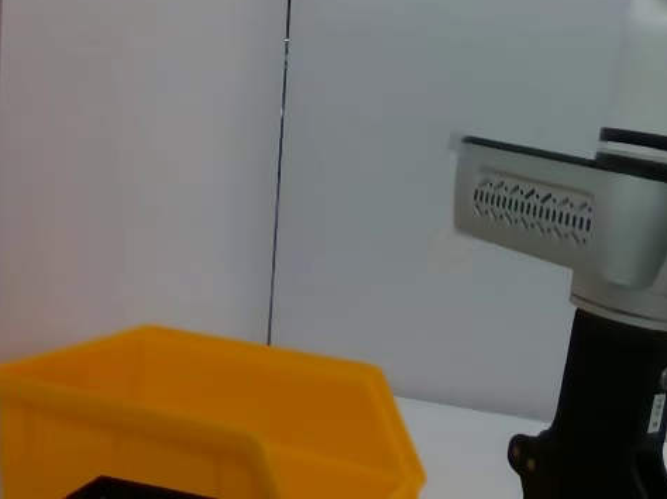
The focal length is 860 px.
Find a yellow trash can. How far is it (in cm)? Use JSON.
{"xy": [289, 443], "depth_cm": 54.1}
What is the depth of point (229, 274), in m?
0.82
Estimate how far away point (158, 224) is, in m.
0.70
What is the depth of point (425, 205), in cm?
86.2
